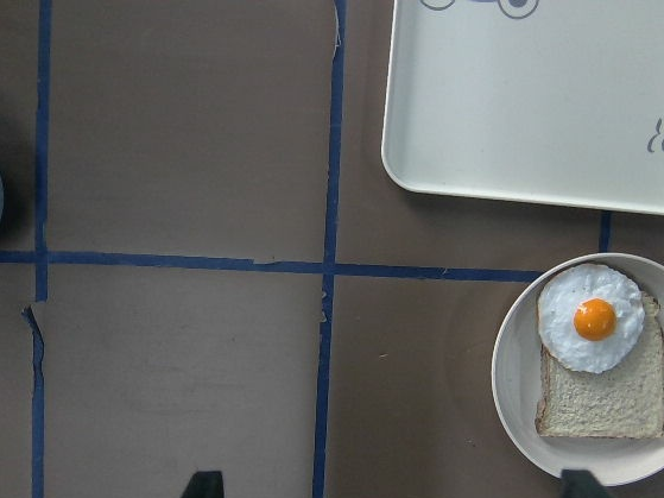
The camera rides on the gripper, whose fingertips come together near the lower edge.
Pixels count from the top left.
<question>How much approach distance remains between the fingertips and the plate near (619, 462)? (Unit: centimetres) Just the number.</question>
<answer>30.8</answer>
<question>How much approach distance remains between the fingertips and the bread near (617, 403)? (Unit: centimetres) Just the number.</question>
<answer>30.6</answer>
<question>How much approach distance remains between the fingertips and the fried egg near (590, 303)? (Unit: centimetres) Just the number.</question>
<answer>29.7</answer>
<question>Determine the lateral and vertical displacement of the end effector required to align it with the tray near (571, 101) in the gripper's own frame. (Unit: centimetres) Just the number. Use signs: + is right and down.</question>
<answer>(18.0, -18.0)</answer>
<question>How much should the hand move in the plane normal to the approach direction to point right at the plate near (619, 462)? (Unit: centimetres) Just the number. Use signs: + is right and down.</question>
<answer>(22.5, 13.1)</answer>
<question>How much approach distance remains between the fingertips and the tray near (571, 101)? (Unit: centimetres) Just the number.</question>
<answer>33.5</answer>
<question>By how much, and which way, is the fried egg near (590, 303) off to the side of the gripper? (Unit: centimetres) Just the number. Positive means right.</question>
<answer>18.8</answer>
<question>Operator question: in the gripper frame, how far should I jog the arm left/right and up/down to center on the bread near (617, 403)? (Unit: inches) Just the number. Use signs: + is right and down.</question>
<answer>(8.6, 3.0)</answer>
